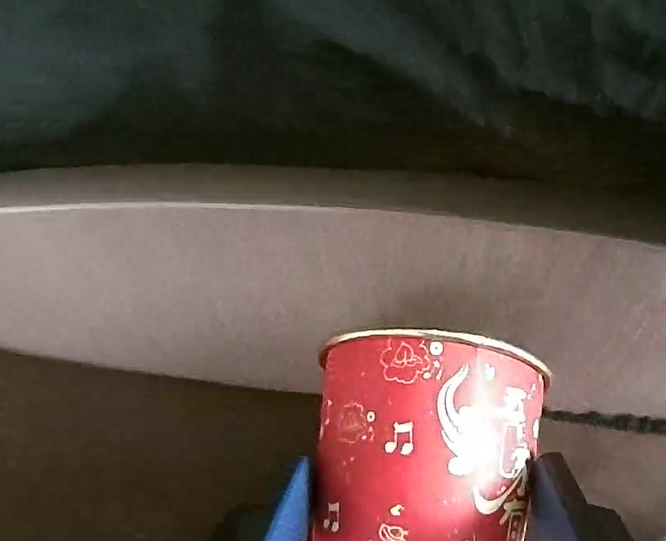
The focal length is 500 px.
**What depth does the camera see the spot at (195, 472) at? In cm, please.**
15.4

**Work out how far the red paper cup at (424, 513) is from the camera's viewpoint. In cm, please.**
9.0

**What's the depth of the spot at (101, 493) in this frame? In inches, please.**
6.1

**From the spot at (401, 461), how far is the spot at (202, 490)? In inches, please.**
3.4

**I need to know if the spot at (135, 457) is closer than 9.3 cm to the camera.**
no

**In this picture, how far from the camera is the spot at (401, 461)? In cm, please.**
9.5

